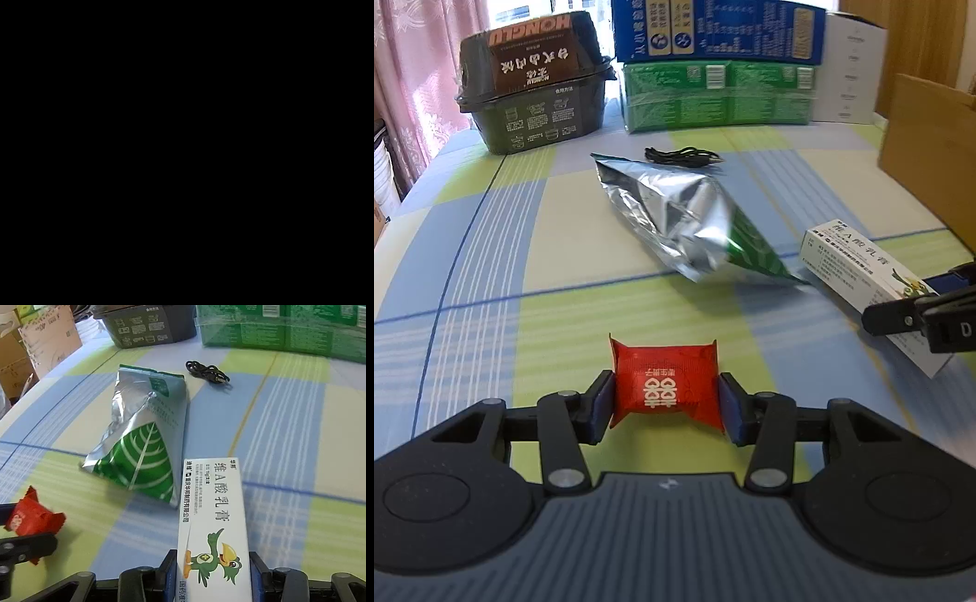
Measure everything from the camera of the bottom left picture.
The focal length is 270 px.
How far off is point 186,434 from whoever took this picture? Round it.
0.27 meters
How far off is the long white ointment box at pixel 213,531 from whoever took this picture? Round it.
0.13 meters
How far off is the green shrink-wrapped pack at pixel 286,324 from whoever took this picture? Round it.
0.33 meters
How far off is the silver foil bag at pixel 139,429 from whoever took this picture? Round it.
0.22 meters
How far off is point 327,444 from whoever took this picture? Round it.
0.22 meters
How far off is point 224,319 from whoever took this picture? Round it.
0.37 meters
